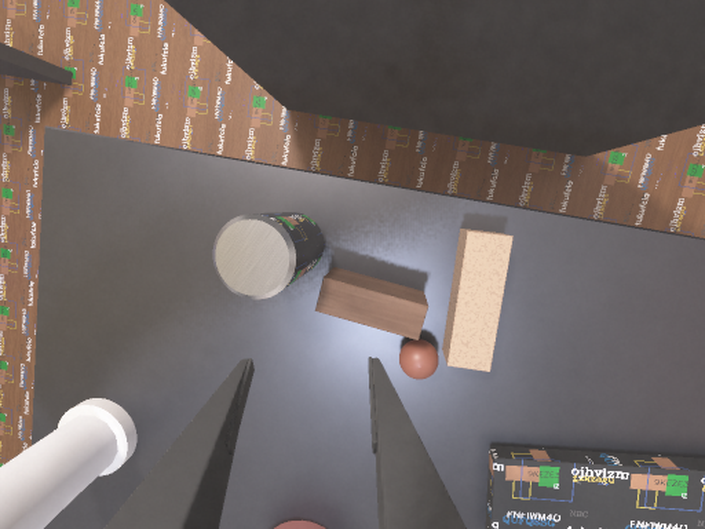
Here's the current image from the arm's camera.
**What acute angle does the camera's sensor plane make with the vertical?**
79 degrees.

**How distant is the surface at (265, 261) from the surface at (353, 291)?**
91 mm.

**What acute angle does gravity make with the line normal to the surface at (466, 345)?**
0 degrees.

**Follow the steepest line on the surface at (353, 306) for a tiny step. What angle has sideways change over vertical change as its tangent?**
90 degrees.

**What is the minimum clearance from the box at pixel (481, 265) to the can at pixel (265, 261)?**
135 mm.

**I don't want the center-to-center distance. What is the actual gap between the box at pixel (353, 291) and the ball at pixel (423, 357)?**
15 mm.

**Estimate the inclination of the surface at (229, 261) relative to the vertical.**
90 degrees.

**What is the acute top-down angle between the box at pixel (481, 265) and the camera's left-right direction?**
84 degrees.

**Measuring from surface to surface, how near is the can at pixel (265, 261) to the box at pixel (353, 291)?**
16 mm.

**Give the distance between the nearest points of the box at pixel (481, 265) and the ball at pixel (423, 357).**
6 mm.

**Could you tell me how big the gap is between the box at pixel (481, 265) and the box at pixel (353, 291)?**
27 mm.

